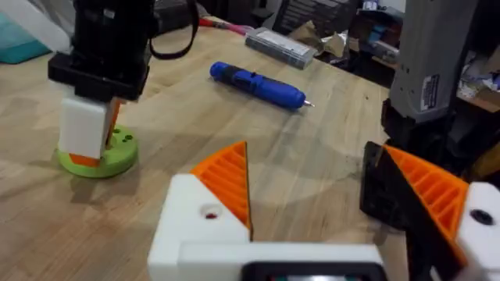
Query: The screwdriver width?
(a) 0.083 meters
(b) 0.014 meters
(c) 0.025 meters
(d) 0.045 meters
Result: d
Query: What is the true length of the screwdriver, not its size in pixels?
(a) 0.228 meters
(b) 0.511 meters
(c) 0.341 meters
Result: a
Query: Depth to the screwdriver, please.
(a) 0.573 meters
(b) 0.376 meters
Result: a
